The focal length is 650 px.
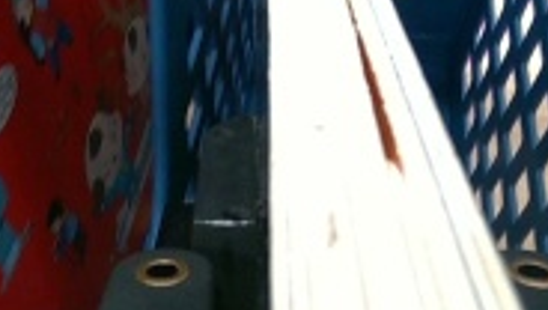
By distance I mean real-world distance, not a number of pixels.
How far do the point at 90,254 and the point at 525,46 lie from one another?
0.133 metres

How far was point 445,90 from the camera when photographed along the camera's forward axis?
266 mm

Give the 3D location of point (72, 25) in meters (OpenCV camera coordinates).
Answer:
(-0.051, -0.033, 0.160)

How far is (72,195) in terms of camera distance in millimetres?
166

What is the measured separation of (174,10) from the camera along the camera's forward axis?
103mm

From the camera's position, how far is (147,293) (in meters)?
0.072

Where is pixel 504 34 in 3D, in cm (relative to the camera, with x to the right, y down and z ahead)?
(7.1, -3.7, 20.0)

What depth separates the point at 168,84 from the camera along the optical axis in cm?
10.2

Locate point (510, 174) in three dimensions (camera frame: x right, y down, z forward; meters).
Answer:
(0.064, 0.005, 0.178)

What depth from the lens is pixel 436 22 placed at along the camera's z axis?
0.256 metres

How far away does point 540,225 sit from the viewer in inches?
5.96

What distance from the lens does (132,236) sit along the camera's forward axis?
20.9 cm

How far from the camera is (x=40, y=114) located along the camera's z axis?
0.146 m

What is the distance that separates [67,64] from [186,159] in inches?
2.36
